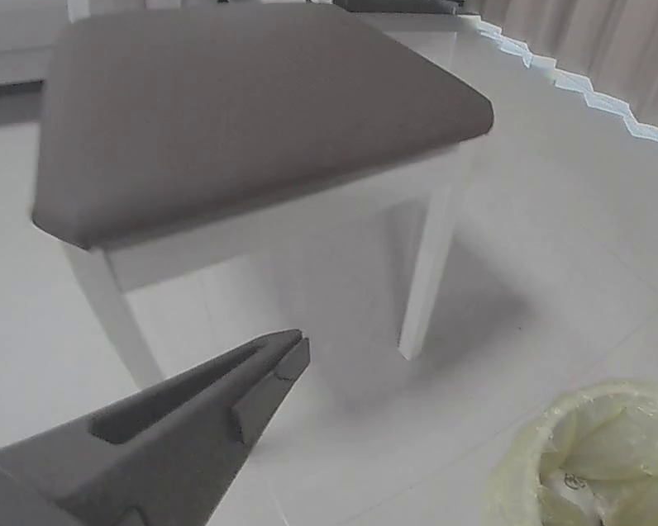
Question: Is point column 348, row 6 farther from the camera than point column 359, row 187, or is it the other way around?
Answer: point column 348, row 6

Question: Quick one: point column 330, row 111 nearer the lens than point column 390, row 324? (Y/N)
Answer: Y

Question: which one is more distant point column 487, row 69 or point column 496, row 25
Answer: point column 496, row 25

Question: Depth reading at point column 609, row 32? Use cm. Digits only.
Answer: 118.7

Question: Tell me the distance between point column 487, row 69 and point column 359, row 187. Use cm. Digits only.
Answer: 142.7

